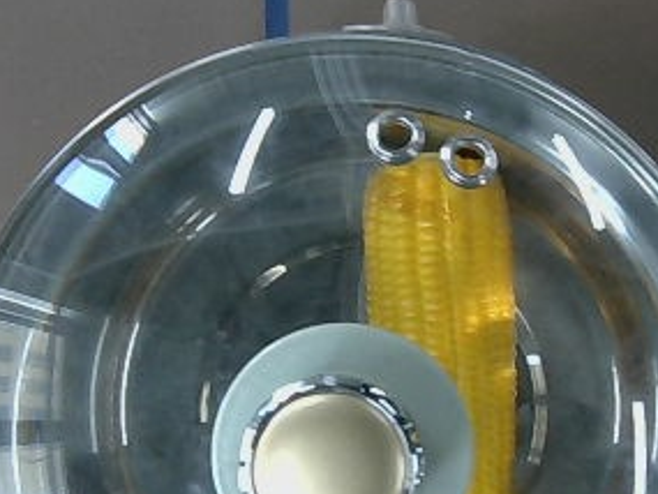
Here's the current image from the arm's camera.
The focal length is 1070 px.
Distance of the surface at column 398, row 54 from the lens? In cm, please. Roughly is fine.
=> 32 centimeters from the camera.
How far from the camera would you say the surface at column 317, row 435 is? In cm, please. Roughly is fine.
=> 25 centimeters, roughly.
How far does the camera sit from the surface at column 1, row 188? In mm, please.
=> Its depth is about 467 millimeters.
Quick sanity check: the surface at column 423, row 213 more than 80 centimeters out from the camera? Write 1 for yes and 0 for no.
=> 0
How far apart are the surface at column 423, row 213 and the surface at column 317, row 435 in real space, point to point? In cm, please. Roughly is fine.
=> Best guess: 12 centimeters.
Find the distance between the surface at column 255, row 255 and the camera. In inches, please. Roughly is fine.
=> 15 inches from the camera.
